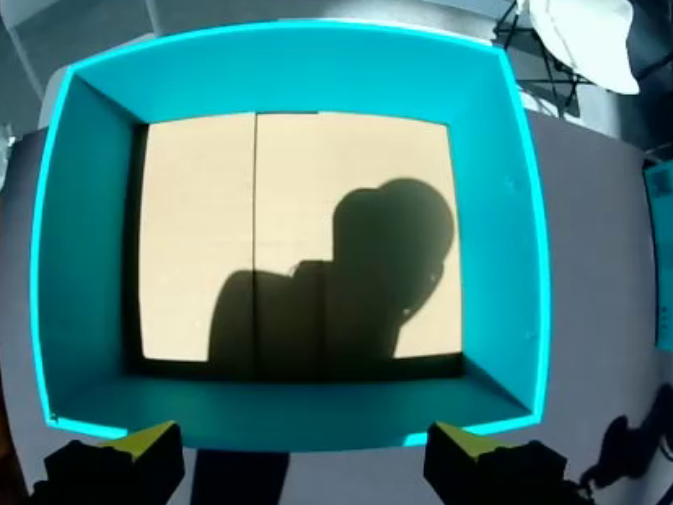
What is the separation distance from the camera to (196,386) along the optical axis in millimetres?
284

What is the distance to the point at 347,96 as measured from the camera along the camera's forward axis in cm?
32.2

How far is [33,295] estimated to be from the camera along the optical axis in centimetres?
17.6

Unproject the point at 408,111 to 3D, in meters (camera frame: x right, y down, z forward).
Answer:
(0.079, -0.153, 0.346)

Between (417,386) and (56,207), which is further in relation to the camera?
(417,386)

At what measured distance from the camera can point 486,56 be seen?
0.235 m

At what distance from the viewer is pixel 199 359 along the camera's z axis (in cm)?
31.0

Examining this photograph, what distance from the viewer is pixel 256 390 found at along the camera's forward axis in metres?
0.290

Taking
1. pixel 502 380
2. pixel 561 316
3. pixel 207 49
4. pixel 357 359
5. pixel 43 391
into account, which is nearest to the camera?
pixel 43 391

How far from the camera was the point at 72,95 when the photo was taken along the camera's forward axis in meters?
0.208

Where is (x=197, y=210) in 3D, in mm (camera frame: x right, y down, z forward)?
(-138, -45, 328)

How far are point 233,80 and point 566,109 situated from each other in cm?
167.6

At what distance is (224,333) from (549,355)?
38.0cm

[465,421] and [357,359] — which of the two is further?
[357,359]

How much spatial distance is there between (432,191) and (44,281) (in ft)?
1.204

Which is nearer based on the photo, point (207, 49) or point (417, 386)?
point (207, 49)

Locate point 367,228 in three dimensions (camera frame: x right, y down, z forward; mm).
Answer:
(31, -24, 343)

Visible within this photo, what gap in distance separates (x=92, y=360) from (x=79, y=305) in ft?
0.177

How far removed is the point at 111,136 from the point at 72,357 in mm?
220

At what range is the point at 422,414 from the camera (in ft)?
0.750

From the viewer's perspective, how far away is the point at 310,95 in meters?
0.316

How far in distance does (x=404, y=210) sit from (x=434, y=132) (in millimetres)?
103

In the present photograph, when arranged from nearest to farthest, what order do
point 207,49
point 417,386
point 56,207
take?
point 56,207, point 207,49, point 417,386
